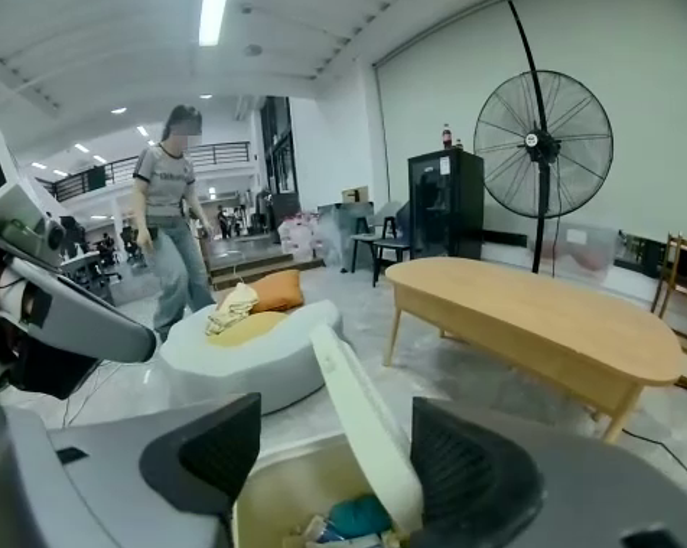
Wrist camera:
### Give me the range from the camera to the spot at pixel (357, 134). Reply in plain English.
That's 2.58 m.

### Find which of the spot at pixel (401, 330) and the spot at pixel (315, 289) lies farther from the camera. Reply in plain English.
The spot at pixel (315, 289).

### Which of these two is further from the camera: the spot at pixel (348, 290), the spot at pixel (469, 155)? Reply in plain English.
The spot at pixel (348, 290) is further away.

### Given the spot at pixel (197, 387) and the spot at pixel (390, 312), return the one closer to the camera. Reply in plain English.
The spot at pixel (197, 387) is in front.

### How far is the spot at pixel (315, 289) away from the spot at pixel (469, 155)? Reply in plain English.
Somewhere around 1.70 m.

